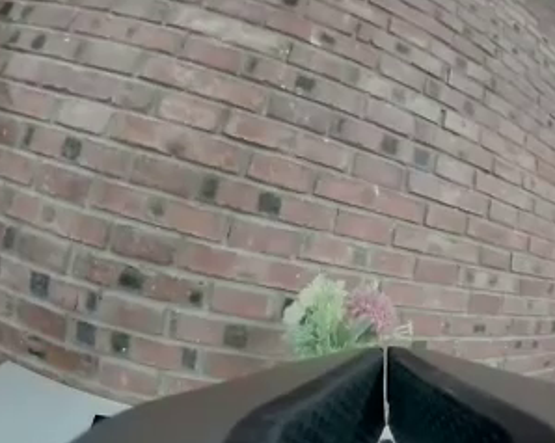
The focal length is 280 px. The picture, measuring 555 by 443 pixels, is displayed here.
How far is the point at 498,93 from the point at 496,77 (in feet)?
0.18

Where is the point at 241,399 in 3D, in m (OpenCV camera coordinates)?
(-0.012, 0.045, 0.070)

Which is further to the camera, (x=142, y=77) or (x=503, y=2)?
(x=503, y=2)

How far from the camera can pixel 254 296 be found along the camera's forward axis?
0.51m

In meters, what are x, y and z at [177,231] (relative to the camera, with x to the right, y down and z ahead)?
(-0.170, 0.017, 0.504)

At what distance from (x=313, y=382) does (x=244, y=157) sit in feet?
1.55

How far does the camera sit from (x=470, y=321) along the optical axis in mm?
551

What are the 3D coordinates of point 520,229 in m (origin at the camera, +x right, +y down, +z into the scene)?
(0.646, 0.029, 0.573)

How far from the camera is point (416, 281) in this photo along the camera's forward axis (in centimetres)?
53.9

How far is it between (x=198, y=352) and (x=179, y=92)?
0.46m

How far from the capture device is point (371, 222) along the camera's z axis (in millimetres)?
533

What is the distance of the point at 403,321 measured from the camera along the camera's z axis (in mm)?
534

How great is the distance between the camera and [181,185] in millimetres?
506

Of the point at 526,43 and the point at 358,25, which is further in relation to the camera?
the point at 526,43

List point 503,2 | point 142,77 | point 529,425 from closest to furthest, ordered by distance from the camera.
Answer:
point 529,425 < point 142,77 < point 503,2

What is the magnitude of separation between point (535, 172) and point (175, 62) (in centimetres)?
95.4

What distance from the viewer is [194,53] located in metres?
0.51

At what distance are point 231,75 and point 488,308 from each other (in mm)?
789

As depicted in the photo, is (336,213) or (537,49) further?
(537,49)

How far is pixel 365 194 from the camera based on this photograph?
532 millimetres

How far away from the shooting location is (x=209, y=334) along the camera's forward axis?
50.3 cm

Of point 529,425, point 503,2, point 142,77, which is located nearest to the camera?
point 529,425

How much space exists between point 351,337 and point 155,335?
34.6 cm
